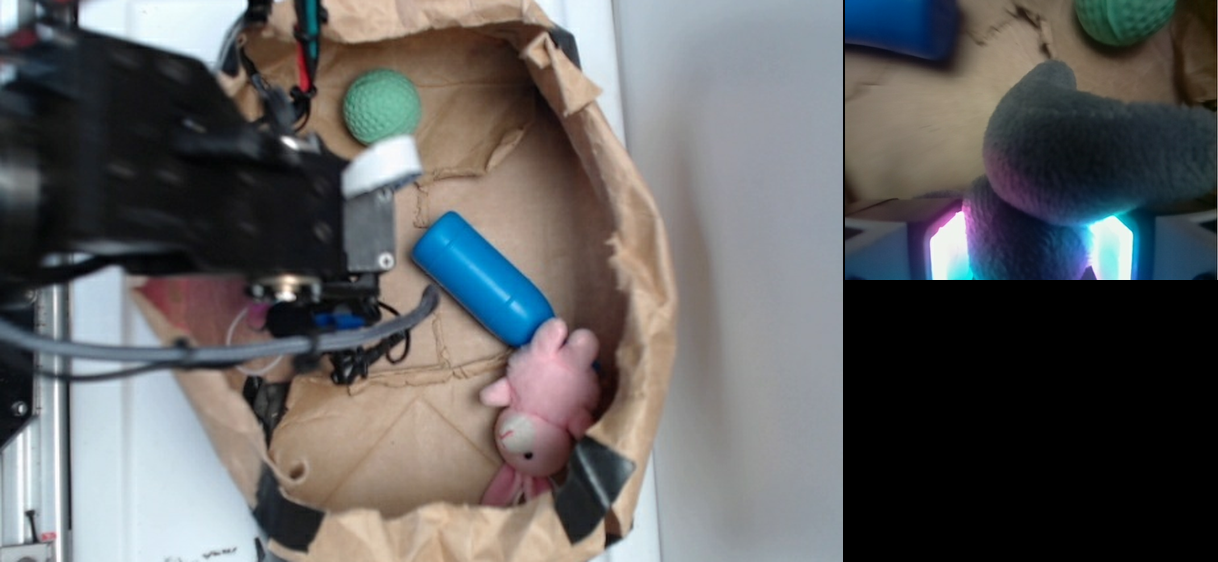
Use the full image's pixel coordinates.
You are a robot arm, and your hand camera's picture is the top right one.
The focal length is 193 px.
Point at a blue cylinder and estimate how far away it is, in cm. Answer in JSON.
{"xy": [900, 26], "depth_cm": 5.6}
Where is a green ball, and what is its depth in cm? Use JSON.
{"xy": [1124, 20], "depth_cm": 6.4}
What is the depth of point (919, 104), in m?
0.082
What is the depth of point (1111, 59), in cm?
9.0
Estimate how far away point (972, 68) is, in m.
0.085
